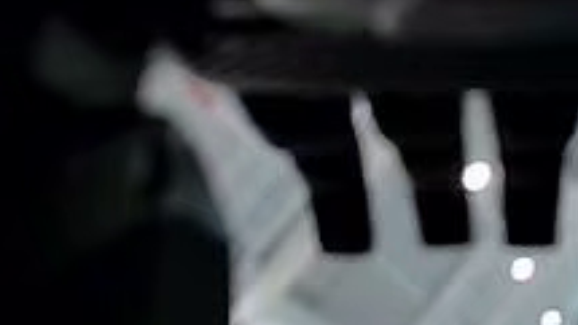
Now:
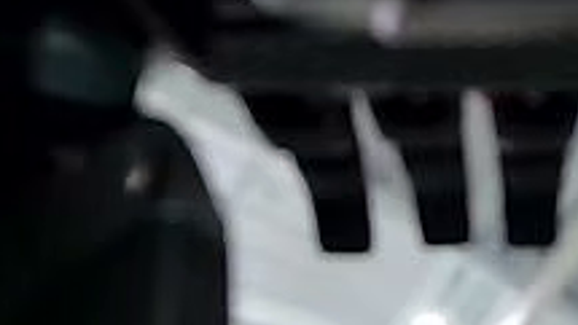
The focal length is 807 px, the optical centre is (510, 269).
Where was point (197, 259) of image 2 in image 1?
on the gripper
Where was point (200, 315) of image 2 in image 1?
on the gripper
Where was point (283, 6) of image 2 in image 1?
on the gripper
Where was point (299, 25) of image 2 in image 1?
on the gripper
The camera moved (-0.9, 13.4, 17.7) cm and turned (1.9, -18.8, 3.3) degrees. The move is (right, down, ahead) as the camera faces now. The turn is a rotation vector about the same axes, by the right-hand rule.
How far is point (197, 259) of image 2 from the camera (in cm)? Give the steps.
Same point in image 1: it moves with the camera, so can't triangulate
Depth by eye ~ 7.4 cm
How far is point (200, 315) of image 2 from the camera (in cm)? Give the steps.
Same point in image 1: it moves with the camera, so can't triangulate
Depth by eye ~ 7.5 cm
